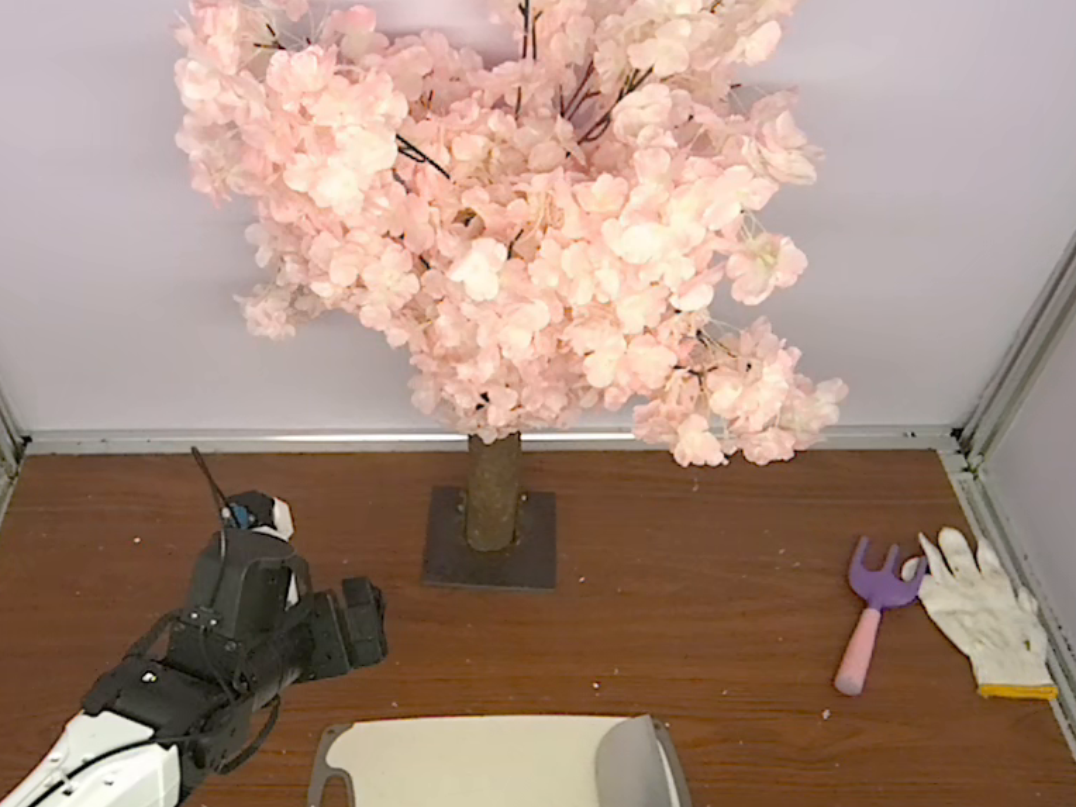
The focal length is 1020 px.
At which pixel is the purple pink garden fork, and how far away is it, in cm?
(886, 586), 107.5 cm
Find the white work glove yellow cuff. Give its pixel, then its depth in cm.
(1002, 630), 105.4 cm
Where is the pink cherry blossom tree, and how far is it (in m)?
(562, 203), 0.659 m
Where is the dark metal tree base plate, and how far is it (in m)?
(449, 555), 1.125 m
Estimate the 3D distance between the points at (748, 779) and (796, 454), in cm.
34.9
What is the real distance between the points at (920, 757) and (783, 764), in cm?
13.6
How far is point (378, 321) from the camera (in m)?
0.773
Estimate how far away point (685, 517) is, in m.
1.165
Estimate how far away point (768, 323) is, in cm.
78.4
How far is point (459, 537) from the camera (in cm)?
113.3
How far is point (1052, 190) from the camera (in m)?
1.046
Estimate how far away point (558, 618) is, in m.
1.088
